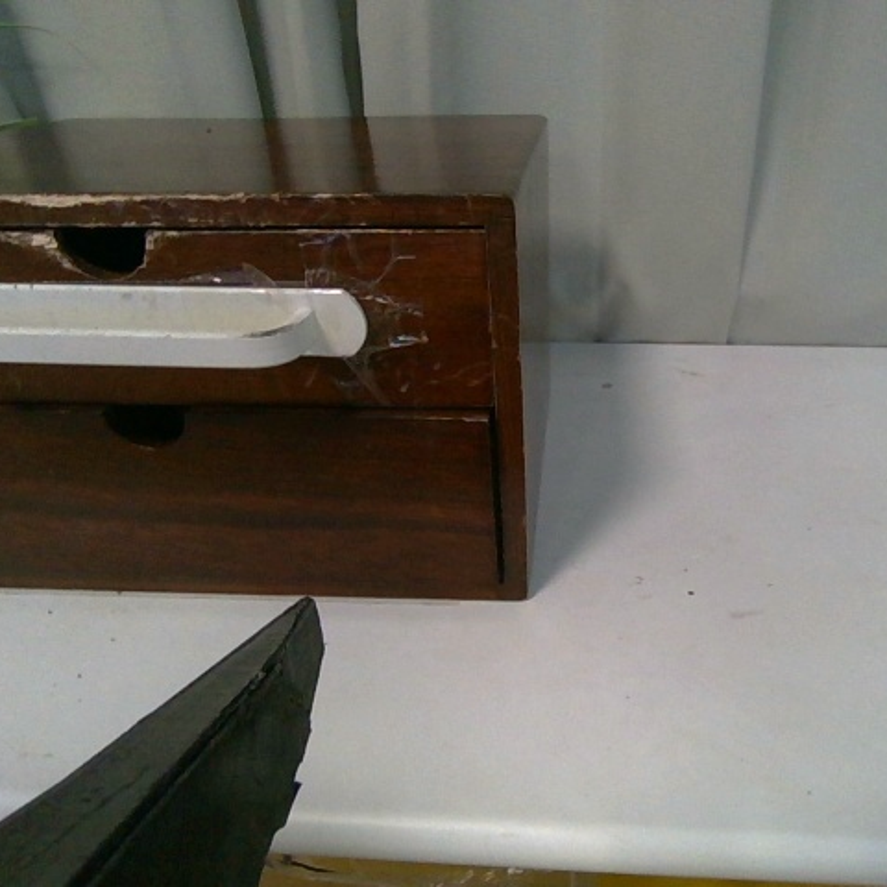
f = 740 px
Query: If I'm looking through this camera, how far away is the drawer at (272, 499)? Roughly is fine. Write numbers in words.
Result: Thirty-six centimetres.
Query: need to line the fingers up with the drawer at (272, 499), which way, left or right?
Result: Left.
